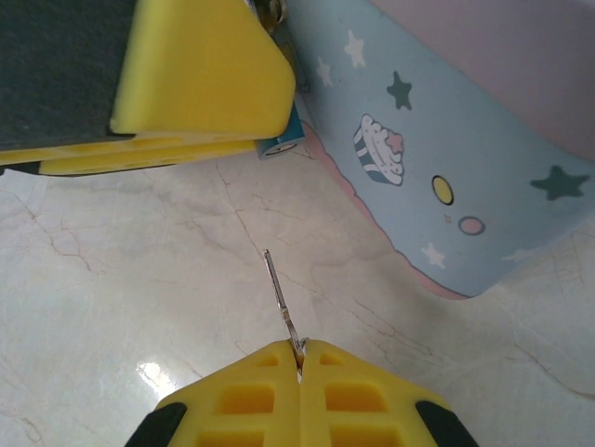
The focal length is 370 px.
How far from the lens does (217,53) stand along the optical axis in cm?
6.2

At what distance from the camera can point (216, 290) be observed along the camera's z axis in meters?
0.15

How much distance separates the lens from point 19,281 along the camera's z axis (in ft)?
0.58

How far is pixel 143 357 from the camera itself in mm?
148

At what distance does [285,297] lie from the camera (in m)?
0.14

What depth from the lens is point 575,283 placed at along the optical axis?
119 millimetres

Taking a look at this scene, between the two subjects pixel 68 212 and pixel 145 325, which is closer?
pixel 145 325

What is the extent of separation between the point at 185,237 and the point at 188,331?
40 millimetres

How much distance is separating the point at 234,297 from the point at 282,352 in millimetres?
67

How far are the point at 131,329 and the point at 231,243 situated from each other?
56 mm

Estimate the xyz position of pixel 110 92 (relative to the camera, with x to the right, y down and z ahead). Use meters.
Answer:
(-0.027, -0.020, 0.054)

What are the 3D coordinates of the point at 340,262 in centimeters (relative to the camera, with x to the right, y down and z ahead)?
(1.8, 1.4, 14.1)

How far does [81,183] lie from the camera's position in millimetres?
188

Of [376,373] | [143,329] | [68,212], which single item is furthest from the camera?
[68,212]

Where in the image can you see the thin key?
[279,295]

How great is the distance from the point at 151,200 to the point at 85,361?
2.97 inches

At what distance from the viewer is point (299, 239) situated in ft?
0.49

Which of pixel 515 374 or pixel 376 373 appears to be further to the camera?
pixel 515 374
